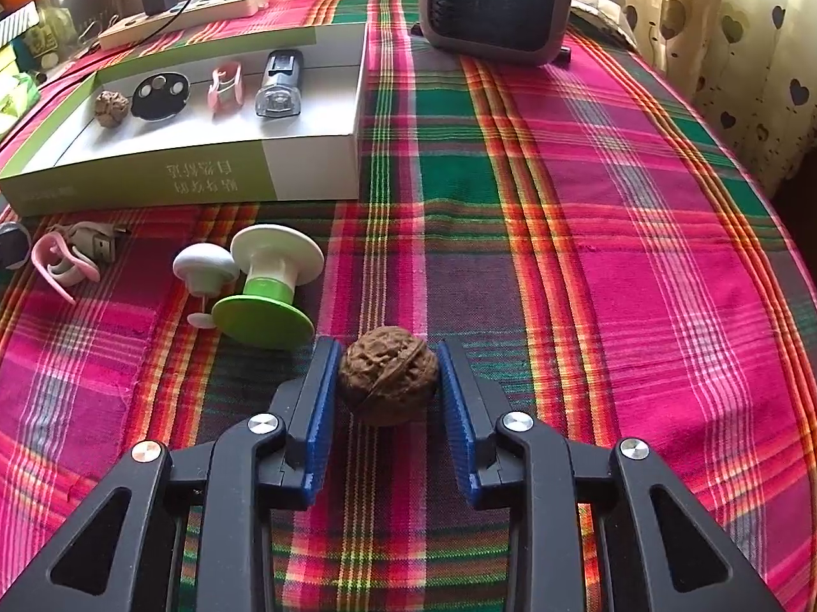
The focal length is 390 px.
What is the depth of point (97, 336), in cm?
13.4
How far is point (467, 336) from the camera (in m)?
0.135
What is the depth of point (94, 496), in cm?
4.7
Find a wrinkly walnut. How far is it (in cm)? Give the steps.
Pixel: (389, 370)
Edges: (345, 354), (429, 401)
Span in the image = sqrt((429 - 345)^2 + (401 - 354)^2) = 96 px
Real span: about 2.7 cm
Depth = focal length * real span / span in the image = 390 * 2.7 / 96 = 11.0 cm
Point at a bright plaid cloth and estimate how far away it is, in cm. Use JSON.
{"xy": [566, 220], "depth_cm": 16.9}
